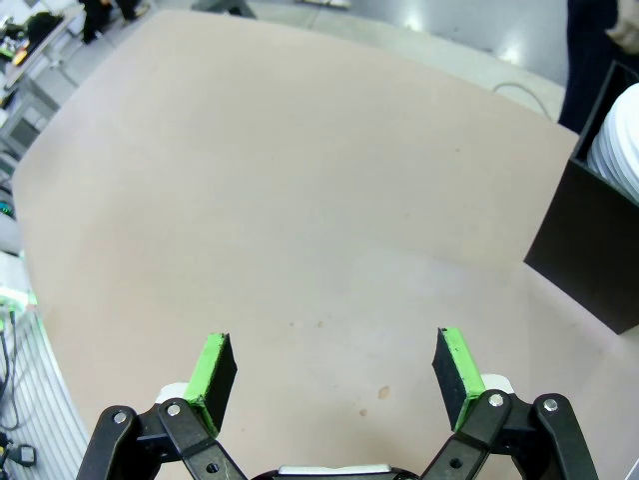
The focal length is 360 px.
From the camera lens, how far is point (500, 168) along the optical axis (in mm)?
314

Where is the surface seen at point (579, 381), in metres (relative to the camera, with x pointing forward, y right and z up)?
(0.222, 0.205, -0.106)

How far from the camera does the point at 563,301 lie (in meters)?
0.251

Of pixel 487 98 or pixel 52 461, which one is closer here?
pixel 487 98

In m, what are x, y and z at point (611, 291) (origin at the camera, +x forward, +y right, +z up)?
(0.195, 0.205, -0.031)

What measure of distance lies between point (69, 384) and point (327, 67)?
0.538 m

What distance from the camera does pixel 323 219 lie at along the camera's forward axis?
350mm

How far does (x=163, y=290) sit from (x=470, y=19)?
2188 millimetres

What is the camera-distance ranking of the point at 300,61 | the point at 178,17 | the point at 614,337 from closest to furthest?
the point at 614,337 < the point at 300,61 < the point at 178,17

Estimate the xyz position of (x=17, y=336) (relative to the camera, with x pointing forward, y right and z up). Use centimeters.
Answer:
(64.2, -73.1, -21.5)

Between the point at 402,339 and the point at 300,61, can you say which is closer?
the point at 402,339

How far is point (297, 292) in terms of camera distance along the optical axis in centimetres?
32.7

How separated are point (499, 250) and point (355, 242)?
12.9 cm

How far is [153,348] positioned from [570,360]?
0.396m

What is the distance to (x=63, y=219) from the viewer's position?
507 mm

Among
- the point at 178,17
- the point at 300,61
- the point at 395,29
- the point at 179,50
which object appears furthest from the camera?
the point at 395,29

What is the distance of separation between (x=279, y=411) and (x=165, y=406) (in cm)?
21.9

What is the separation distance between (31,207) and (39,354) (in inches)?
12.61

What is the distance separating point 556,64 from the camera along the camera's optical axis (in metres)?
1.411

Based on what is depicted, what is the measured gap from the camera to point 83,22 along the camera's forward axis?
9.781 feet

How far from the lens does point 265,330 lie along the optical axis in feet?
1.058

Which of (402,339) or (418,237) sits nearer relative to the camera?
(402,339)

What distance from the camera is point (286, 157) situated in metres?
0.396
